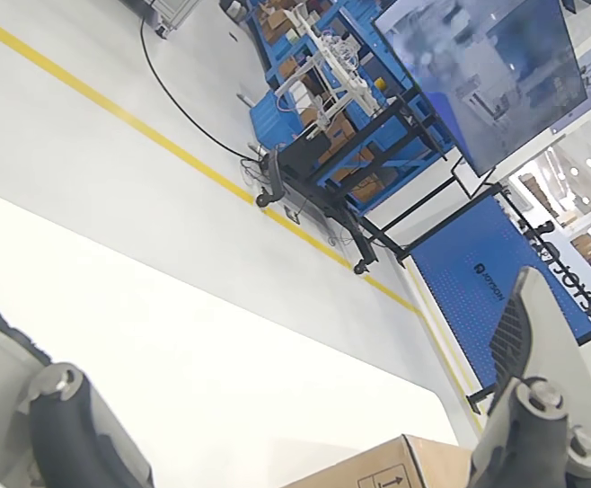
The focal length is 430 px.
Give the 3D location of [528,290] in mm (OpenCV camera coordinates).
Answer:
(62, 12, 110)

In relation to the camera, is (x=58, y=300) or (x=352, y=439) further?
(x=352, y=439)

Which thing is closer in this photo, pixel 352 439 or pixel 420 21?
pixel 352 439

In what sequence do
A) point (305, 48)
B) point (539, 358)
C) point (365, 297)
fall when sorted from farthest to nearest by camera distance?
point (305, 48)
point (365, 297)
point (539, 358)

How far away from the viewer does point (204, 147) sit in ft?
7.79

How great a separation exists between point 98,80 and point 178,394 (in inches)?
75.96

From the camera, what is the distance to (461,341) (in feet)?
11.15

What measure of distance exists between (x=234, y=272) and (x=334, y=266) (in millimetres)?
1067

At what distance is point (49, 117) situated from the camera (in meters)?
1.55

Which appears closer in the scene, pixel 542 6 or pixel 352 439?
pixel 352 439

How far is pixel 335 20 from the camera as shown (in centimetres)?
393.4

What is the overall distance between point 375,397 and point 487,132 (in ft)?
7.66

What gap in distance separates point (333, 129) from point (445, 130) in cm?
71.9

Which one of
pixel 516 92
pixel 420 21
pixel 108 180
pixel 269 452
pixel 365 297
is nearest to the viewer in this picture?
pixel 269 452

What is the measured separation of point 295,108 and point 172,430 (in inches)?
121.51

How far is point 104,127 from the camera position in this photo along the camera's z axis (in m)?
1.78

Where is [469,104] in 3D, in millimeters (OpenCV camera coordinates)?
(982, -787, 2401)

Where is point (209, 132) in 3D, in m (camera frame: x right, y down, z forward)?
(-0.501, -0.650, 2.548)

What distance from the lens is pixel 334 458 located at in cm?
53.0

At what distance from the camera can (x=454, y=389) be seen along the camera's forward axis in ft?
10.23

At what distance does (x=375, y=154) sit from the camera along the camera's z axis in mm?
3085

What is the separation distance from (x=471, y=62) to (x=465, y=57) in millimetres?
52

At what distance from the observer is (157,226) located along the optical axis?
165.0cm
